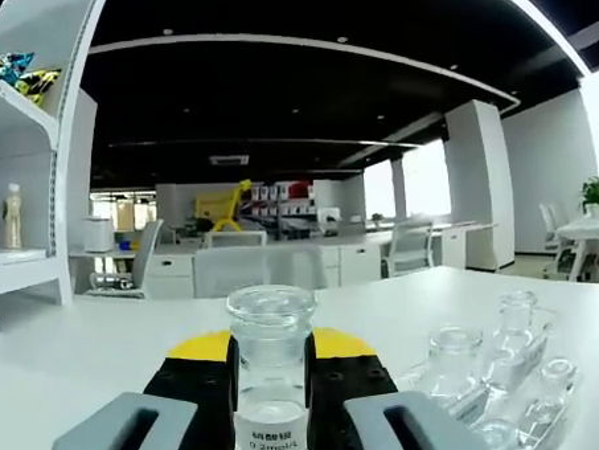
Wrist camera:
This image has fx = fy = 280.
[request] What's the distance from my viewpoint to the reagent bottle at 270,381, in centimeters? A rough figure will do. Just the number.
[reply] 10
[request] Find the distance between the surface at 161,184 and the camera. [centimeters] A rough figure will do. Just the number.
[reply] 500
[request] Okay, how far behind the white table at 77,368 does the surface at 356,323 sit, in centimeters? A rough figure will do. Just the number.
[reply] 29
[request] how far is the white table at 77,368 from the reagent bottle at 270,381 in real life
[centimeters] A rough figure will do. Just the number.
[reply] 42
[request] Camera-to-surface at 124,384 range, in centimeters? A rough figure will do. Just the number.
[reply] 30
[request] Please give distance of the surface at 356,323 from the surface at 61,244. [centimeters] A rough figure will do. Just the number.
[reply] 79
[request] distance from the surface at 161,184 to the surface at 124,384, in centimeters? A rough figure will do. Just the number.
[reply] 540
